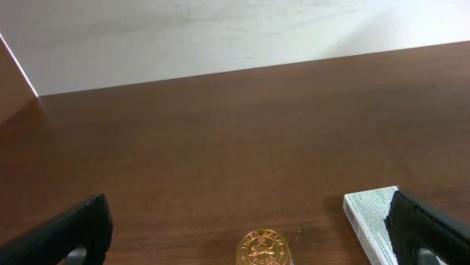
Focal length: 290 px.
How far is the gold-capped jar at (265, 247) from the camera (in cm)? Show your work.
Actual span ≈ 3.7 cm
Edges: (237, 247), (288, 247)
Span in pixels = 288 - 237 = 51 px
Distance from the camera = focal length × actual span / span in pixels = 290 × 3.7 / 51 = 21.0 cm
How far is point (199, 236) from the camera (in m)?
0.283
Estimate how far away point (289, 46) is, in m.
0.596
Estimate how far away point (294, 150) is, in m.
0.374
